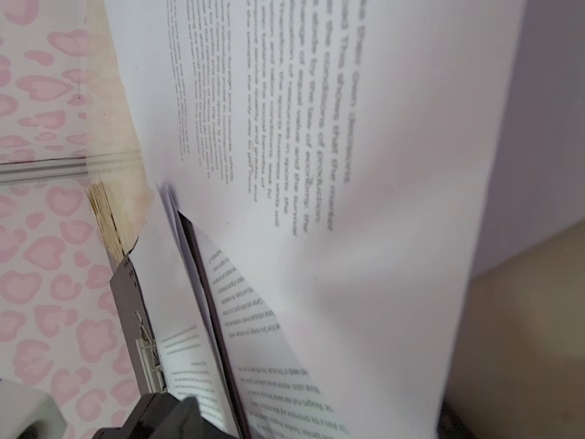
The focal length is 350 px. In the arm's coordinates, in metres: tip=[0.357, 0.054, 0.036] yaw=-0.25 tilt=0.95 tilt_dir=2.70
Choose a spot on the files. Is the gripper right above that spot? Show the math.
Files: pixel (381, 145)
Going straight down, the gripper lands at: (376, 370)
Gap right in the image ≈ -0.002 m
Gap up in the image ≈ 0.065 m
Image right, in the arm's axes = (cos(yaw), sin(yaw)) = (cos(-0.25), sin(-0.25)) = (0.969, -0.247)
Image up, in the arm's axes = (-sin(yaw), cos(yaw)) = (0.247, 0.969)
Move = gap right · image right + gap up · image up = -0.002 · (0.969, -0.247) + 0.065 · (0.247, 0.969) = (0.014, 0.063) m
Target = tip + move = (0.357, 0.054) + (0.014, 0.063) = (0.371, 0.117) m
Distance to move = √(0.014² + 0.063²) = 0.065 m
Lined up (within 0.02 m)? 0.065 ≥ 0.02, so no
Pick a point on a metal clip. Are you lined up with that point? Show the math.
Metal clip: pixel (149, 342)
Going straight down, the gripper lands at: (376, 370)
Gap right in the image ≈ -0.326 m
Gap up in the image ≈ -0.179 m, ignoring height (the point only appears above the landing spot because of the viewpoint)
Image right, in the arm's axes = (cos(yaw), sin(yaw)) = (cos(-0.25), sin(-0.25)) = (0.969, -0.247)
Image up, in the arm's axes = (-sin(yaw), cos(yaw)) = (0.247, 0.969)
Move = gap right · image right + gap up · image up = -0.326 · (0.969, -0.247) + (-0.179) · (0.247, 0.969) = (-0.360, -0.093) m
Target = tip + move = (0.357, 0.054) + (-0.360, -0.093) = (-0.003, -0.039) m
Distance to move = √((-0.360)² + (-0.093)²) = 0.372 m
Lined up (within 0.02 m)? 0.372 ≥ 0.02, so no
